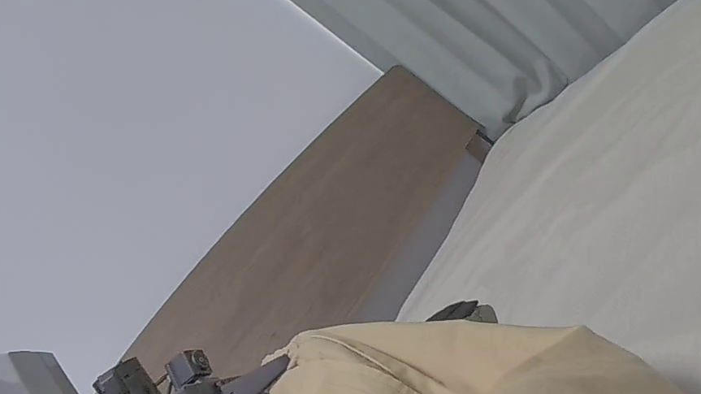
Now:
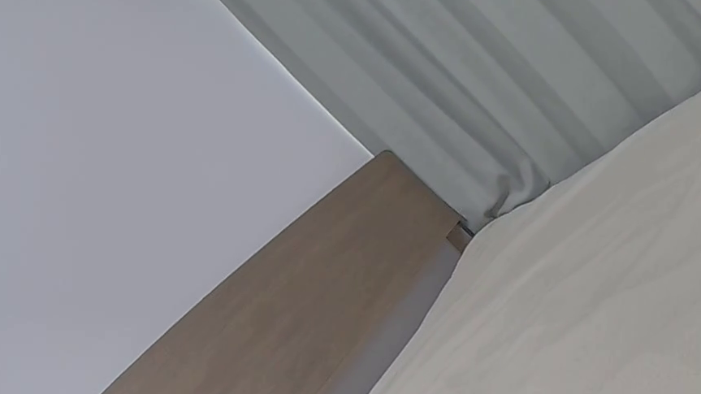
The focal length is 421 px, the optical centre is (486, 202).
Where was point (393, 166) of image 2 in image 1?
[405, 81]
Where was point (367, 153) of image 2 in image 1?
[377, 70]
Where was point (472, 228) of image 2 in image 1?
[491, 136]
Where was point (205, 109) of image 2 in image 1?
[209, 45]
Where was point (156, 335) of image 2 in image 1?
[185, 272]
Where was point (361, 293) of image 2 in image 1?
[386, 209]
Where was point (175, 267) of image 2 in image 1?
[196, 204]
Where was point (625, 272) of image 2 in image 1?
[658, 145]
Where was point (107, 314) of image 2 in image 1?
[135, 259]
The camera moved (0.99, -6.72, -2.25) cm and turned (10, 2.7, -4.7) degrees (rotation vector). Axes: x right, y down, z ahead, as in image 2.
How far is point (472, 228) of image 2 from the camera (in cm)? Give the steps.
In image 1: (491, 136)
Lens distortion: small
Corrected for the turn = (491, 136) rotated by (-10, -2.7, 4.7) degrees = (474, 210)
Shift in y = 210 - 228 = -18 px
Pixels from centre = 210 - 202 = 8 px
Depth = (focal length * move down - pixels from centre * move ahead) / shift = (421 * (-6.72) - 8 * (-2.25)) / (-18) = (-2829.12 - (-18)) / (-18) = -2811.12 / (-18) = 156.2 cm
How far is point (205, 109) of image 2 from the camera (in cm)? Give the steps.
In image 1: (209, 45)
Lens distortion: too large to triangulate
Depth: about 125.9 cm
